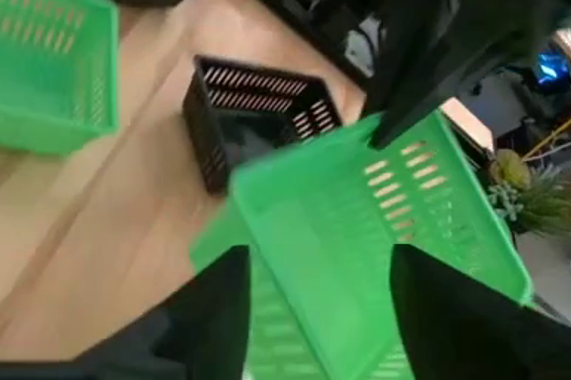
the black basket at (258, 107) horizontal offset from tool tip ... Left 26 mm.
the black basket at (258, 107) distance along gripper axis ... 351 mm.
